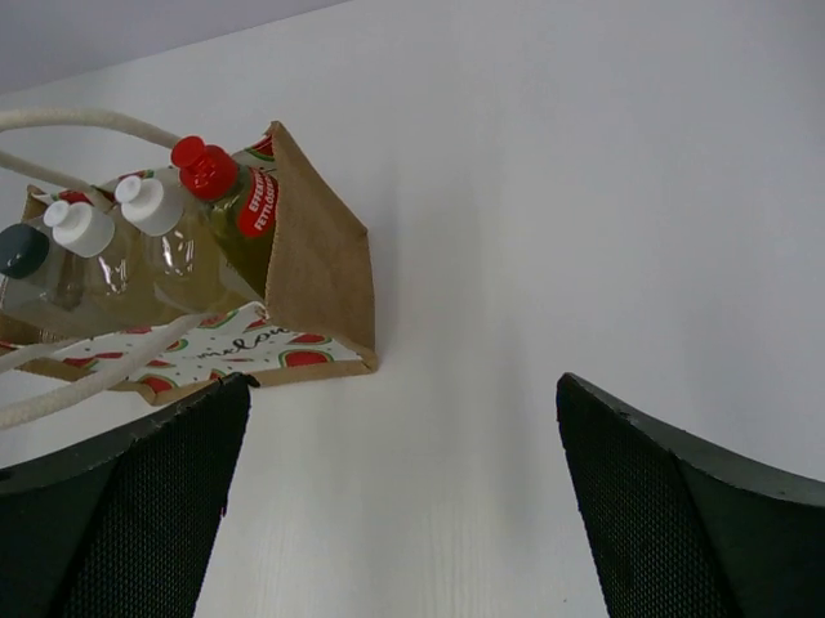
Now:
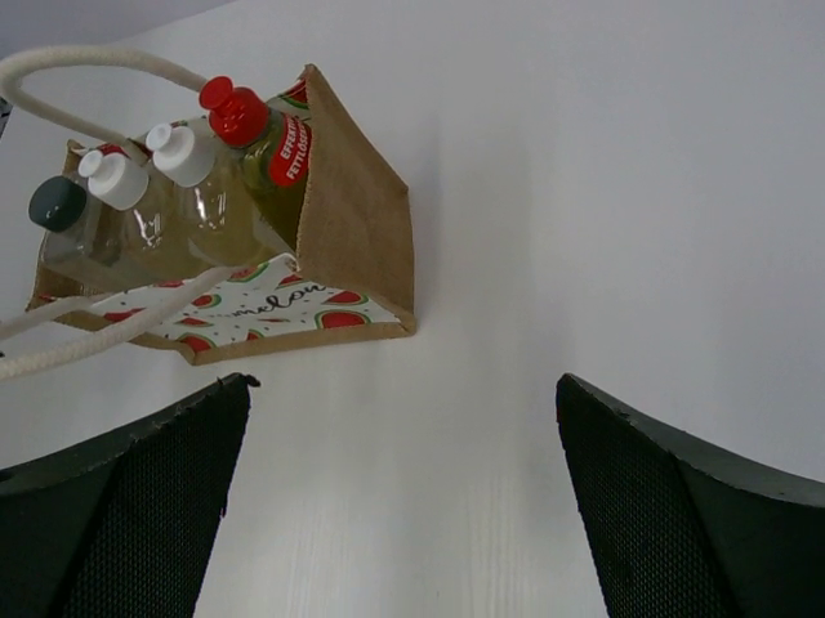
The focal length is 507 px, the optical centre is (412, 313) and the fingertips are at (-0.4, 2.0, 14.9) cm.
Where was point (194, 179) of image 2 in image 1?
[162, 229]
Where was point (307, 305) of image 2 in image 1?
[272, 346]
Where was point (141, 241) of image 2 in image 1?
[105, 287]
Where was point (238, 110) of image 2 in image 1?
[209, 168]
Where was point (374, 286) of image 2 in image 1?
[337, 327]
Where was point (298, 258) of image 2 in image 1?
[267, 306]
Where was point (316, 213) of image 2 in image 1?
[283, 261]
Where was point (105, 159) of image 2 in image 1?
[71, 208]
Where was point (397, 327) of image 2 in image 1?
[359, 365]
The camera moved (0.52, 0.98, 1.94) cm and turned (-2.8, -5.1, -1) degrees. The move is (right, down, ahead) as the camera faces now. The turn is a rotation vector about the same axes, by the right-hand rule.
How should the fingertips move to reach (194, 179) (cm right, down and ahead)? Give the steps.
Match in image 1: (162, 229)
Lens distortion: small
With the camera's turn undone = (162, 229) rotated by (2.8, 5.1, 1) degrees = (216, 203)
Disparity in y = 203 - 179 = 24 px
Pixels from centre = 203 - 313 = -110 px
Depth = (focal length * move down - pixels from centre * move ahead) / disparity = (507 * 0.98 - (-110) * 1.94) / 24 = (496.86 - (-213.4)) / 24 = 710.26 / 24 = 29.6 cm
Right of the camera ≈ -12.9 cm
Down from the camera ≈ -7.9 cm
Offset = (right, down, depth) - fingertips = (-12.9, -7.9, 29.6) - (-0.4, 2.0, 14.9) = (-12.5, -9.9, 14.7) cm
Between the fingers? no
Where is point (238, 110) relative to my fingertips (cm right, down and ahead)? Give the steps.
Match in image 1: (209, 168)
Lens distortion: small
With the camera's turn undone = (209, 168) rotated by (2.8, 5.1, 1) degrees = (260, 143)
Disparity in y = 143 - 110 = 33 px
Pixels from centre = 143 - 313 = -170 px
Depth = (focal length * move down - pixels from centre * move ahead) / disparity = (507 * 0.98 - (-170) * 1.94) / 33 = (496.86 - (-329.8)) / 33 = 826.66 / 33 = 25.1 cm
Right of the camera ≈ -8.7 cm
Down from the camera ≈ -10.2 cm
Offset = (right, down, depth) - fingertips = (-8.7, -10.2, 25.1) - (-0.4, 2.0, 14.9) = (-8.3, -12.2, 10.2) cm
Between the fingers? no
